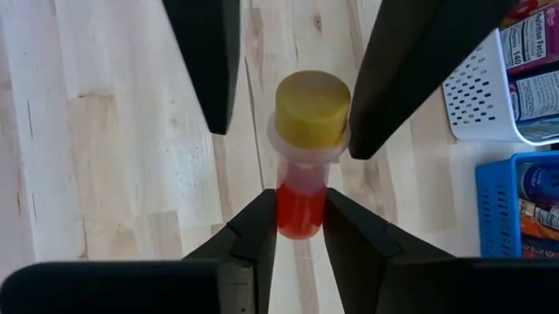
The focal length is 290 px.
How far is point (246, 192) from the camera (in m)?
0.29
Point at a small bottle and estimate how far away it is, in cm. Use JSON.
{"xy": [307, 130], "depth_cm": 5.8}
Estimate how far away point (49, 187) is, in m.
0.27
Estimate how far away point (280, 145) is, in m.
0.07
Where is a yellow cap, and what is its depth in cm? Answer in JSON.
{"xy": [313, 97], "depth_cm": 5.9}
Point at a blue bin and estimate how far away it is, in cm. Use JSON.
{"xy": [495, 174], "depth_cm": 29.8}
